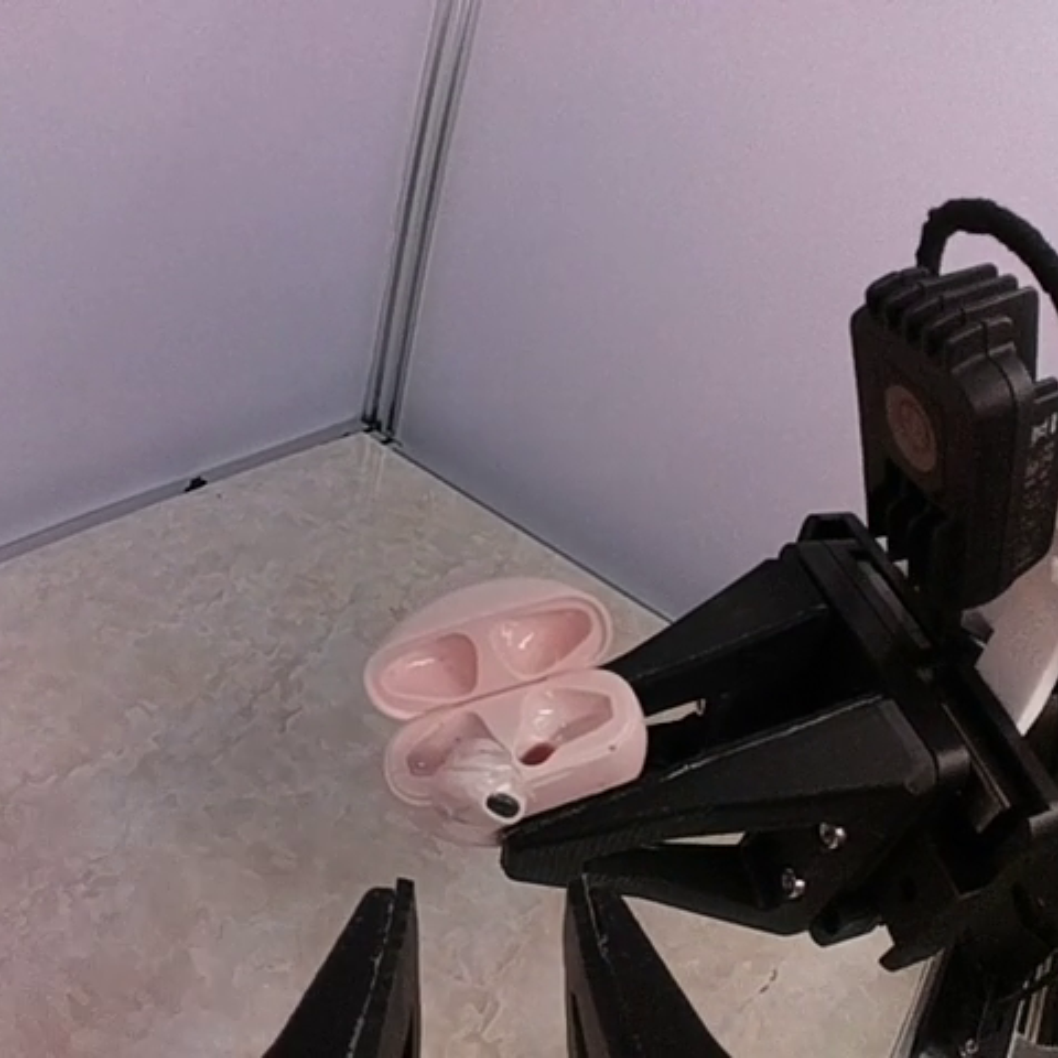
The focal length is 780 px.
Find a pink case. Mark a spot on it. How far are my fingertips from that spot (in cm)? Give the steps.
Where the fingertips would meet: pixel (490, 915), depth ≈ 9.4 cm
Pink case: pixel (519, 728), depth ≈ 13.7 cm
Forward = object depth - fingertip depth = 13.7 - 9.4 = 4.3 cm
Right of the fingertips ≈ 0.6 cm
Down from the fingertips ≈ -1.5 cm
Straight-line distance = √(forward² + right² + down²) = √(4.3² + 0.6² + (-1.5)²) = 4.6 cm
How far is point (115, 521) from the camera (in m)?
0.618
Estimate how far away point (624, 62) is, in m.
0.582
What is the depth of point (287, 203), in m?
0.650
